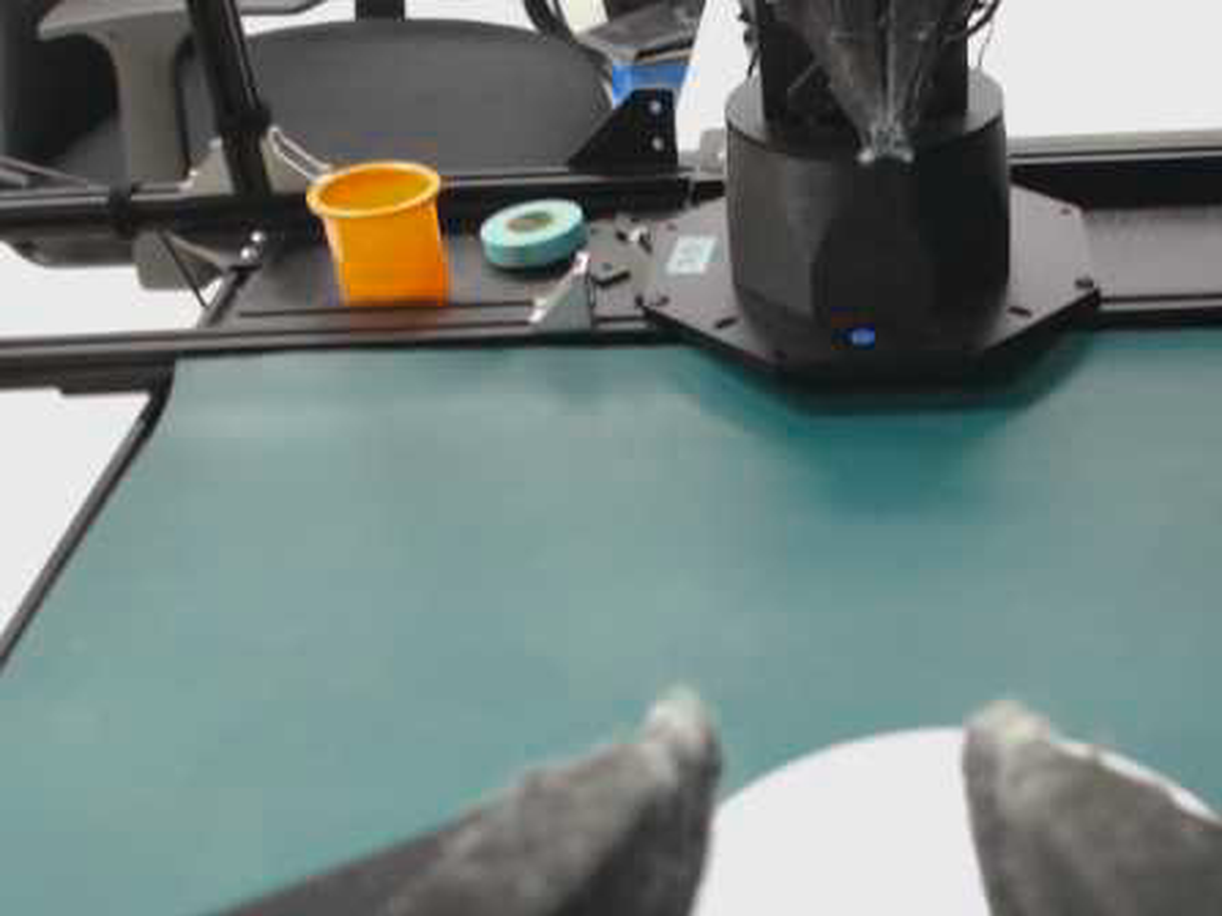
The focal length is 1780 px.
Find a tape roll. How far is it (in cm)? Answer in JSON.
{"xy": [537, 231], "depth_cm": 85.4}
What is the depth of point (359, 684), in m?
0.600
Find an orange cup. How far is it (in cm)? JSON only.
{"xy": [384, 231], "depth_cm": 78.5}
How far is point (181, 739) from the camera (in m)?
0.580
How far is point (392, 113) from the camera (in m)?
1.524
